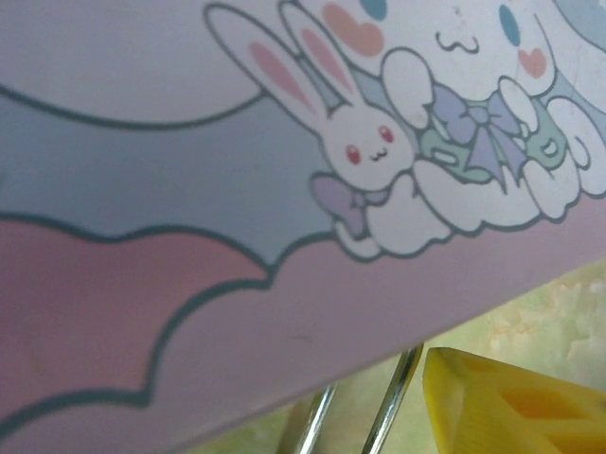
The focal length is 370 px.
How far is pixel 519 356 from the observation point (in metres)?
0.165

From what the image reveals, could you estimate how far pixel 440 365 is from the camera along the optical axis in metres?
0.084

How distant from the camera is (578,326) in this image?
0.193m

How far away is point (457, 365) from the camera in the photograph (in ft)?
0.258

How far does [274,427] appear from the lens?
10.5cm

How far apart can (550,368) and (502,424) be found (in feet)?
0.479

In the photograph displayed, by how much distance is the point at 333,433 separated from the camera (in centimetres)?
11.3

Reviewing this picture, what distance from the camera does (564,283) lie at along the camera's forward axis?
196 millimetres

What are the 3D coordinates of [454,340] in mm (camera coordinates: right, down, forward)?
(60, 45, 147)

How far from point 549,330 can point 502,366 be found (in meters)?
0.130

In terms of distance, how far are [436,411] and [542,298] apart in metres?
0.129

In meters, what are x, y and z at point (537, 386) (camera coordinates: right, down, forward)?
(0.045, 0.031, 0.071)

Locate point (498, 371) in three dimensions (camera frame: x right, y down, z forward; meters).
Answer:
(0.040, 0.030, 0.076)

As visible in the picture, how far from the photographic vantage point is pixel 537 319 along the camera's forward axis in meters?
0.177

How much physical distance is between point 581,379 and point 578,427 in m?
0.164

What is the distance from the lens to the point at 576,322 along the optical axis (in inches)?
7.58
